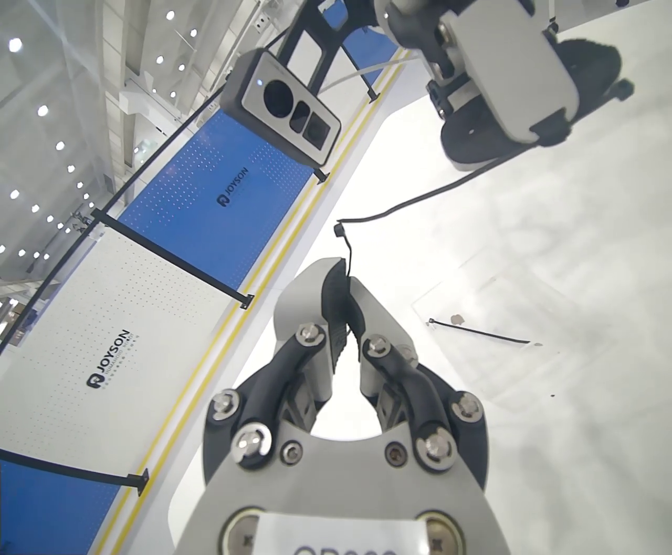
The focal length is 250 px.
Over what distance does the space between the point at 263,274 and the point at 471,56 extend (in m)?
2.280

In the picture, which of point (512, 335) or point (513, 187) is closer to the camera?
point (512, 335)

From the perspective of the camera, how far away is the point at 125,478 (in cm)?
168.4

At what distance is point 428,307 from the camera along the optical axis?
0.918 feet

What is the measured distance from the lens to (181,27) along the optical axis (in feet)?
12.129

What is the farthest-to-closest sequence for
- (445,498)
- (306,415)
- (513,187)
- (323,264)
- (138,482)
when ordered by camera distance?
(138,482) > (513,187) > (323,264) > (306,415) > (445,498)

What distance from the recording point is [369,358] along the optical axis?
8.4 cm

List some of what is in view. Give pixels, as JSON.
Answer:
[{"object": "zip tie", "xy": [336, 229]}, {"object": "clear sheet", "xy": [489, 363]}]

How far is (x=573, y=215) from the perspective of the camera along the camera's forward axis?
0.748ft

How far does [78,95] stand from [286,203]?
3901mm

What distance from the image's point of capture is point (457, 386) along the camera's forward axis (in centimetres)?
21.9

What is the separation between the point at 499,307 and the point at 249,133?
2.420 m

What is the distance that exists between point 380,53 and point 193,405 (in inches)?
164.54

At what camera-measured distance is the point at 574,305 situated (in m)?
0.193

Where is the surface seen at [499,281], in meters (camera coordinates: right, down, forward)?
(0.156, 0.003, 0.244)

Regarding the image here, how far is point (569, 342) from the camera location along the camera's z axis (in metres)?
0.183

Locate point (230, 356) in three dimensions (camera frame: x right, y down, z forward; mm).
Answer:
(-834, 592, 1881)
